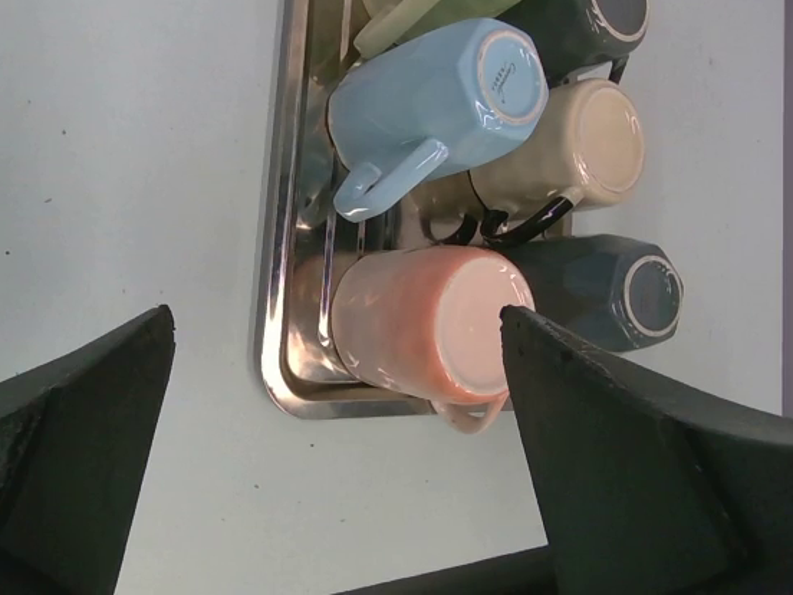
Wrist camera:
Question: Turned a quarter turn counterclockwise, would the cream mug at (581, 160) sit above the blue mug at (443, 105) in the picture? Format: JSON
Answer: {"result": "yes"}

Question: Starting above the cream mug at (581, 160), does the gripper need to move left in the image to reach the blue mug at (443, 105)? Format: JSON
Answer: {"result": "yes"}

